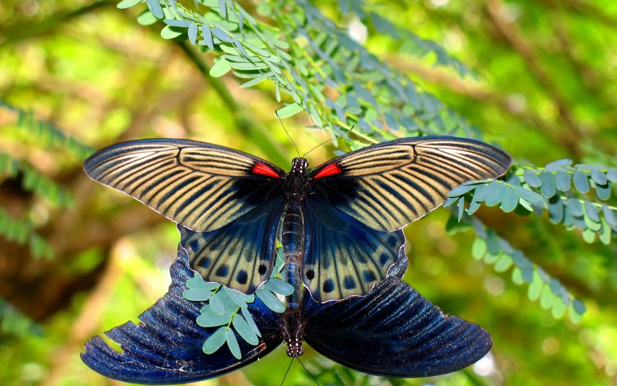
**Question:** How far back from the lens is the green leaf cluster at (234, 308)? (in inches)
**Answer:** Estimated at 10.4 in.

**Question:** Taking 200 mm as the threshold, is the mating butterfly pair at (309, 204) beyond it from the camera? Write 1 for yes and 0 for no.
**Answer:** 1

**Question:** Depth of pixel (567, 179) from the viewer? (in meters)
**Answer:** It's 0.270 m away.

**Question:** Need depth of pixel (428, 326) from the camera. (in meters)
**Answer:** Roughly 0.277 m from the viewpoint.

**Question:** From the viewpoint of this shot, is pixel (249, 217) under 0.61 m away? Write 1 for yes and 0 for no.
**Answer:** 1

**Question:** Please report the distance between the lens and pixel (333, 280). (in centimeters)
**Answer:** 28.1 cm.

